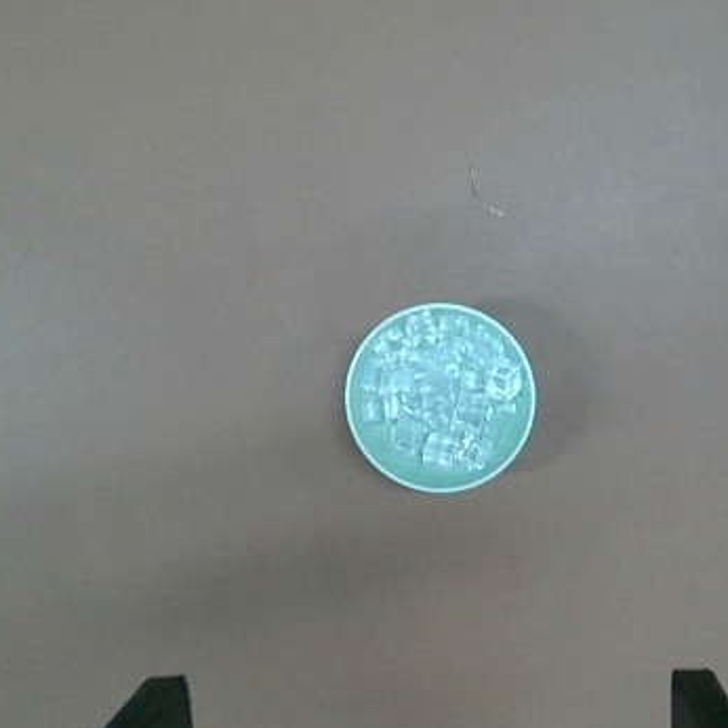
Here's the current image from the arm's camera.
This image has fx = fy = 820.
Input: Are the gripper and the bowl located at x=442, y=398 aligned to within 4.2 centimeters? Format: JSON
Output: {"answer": true}
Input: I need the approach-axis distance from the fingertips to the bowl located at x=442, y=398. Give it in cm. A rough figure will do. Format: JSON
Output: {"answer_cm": 44}
